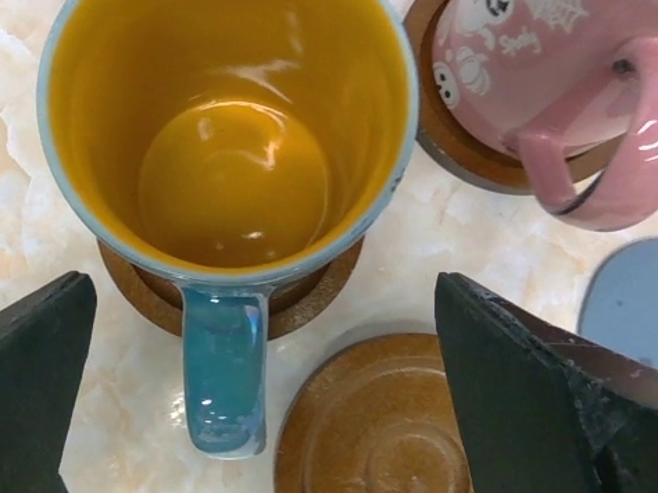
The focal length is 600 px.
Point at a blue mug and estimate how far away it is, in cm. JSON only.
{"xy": [228, 88], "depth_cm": 19.5}
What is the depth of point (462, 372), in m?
0.130
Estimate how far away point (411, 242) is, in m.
0.252
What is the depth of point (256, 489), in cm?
23.1
